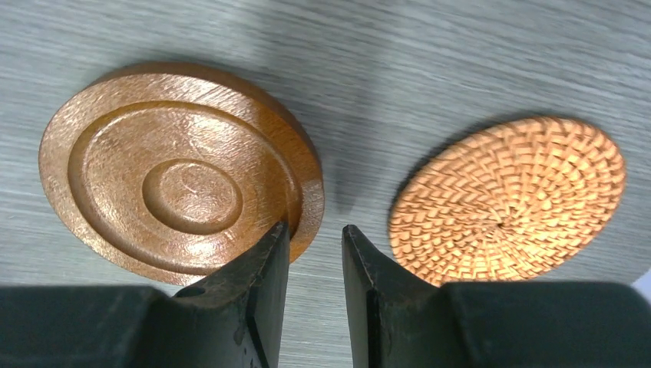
Depth comparison of the surface at 103,78 and the surface at 203,200: the farther is the surface at 203,200.
Looking at the woven orange round mat at pixel 507,199 and the surface at 202,116, the camera sits closer to the surface at 202,116.
The camera is separated from the surface at 209,165 by 12.9 centimetres.
Along the camera's viewing axis, the sixth coaster at pixel 181,180 is 13.3 centimetres out.
The surface at 34,90 appears at a camera distance of 11.6 centimetres.
Measured from the camera, the surface at 607,34 is 11.3 centimetres away.
The camera sees the surface at 582,89 at a depth of 12.5 centimetres.
